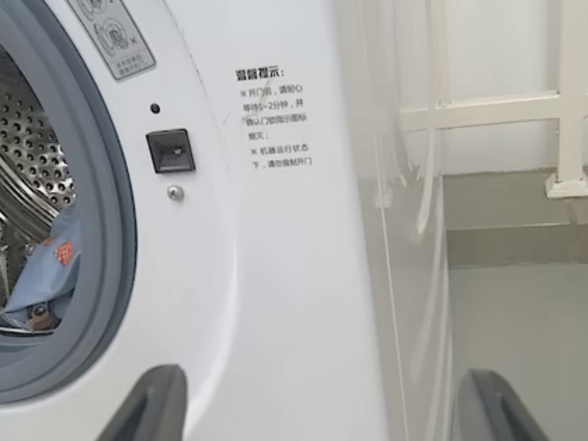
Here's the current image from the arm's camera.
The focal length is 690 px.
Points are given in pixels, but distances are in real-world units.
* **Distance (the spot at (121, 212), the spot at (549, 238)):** 779 mm
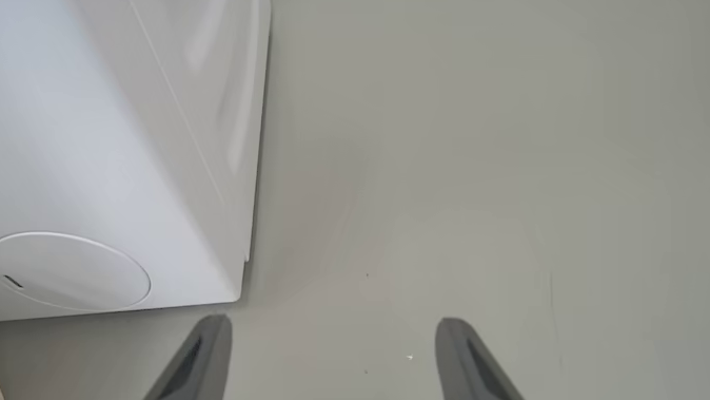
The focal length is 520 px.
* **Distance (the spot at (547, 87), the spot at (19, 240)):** 455 mm
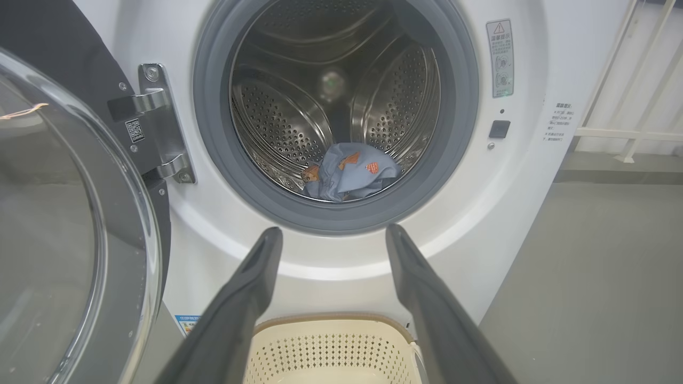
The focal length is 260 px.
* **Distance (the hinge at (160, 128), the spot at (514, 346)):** 730 mm
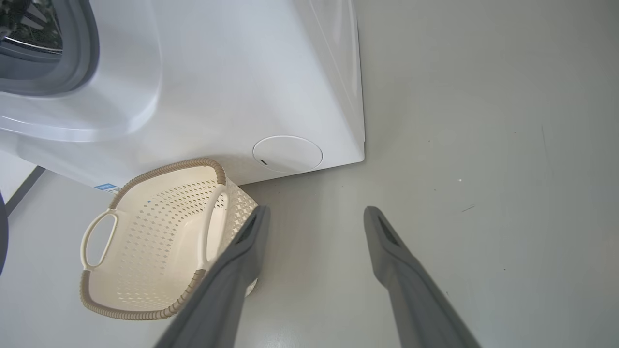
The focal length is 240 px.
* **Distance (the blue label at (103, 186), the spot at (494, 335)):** 688 mm
